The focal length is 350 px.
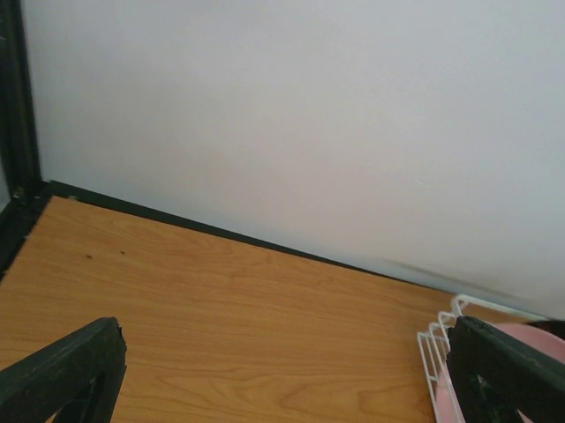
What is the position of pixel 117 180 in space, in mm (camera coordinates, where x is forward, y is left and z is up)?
(462, 217, 43)

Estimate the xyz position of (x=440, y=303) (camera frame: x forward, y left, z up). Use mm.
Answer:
(605, -285, -161)

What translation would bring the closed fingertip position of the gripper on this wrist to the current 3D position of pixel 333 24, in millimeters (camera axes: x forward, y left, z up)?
(221, -48, 209)

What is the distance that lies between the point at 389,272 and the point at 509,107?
1.080ft

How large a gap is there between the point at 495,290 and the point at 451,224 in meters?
0.24

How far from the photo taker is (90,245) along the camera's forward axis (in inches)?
16.15

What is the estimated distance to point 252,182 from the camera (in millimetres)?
462

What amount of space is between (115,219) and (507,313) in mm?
711

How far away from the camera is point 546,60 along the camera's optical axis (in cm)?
33.4

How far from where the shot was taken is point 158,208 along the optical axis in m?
0.50

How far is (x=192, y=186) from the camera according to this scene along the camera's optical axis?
0.47 m

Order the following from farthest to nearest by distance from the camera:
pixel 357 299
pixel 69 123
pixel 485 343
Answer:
pixel 357 299 > pixel 69 123 > pixel 485 343

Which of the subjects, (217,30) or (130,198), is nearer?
(217,30)

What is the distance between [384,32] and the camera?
32.0cm

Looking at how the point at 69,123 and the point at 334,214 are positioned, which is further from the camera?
the point at 334,214

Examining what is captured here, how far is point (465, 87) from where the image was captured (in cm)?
35.7

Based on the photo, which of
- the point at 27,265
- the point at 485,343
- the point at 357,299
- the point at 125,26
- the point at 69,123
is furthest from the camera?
the point at 357,299

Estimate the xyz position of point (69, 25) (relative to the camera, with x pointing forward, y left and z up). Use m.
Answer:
(0.323, 0.199, 0.177)

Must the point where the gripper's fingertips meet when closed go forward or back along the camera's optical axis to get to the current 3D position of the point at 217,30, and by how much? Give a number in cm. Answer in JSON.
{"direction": "forward", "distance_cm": 22.8}

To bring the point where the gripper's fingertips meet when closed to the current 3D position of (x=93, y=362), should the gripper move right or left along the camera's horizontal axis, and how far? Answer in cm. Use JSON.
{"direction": "left", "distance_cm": 4.5}

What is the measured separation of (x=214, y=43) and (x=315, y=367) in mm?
388

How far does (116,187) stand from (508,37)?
480 mm

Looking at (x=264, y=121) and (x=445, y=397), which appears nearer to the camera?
(x=264, y=121)

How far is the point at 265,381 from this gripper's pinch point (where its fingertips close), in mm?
341

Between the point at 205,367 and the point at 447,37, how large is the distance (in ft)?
1.36

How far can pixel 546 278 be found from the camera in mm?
617

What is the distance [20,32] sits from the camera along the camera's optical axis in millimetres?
319
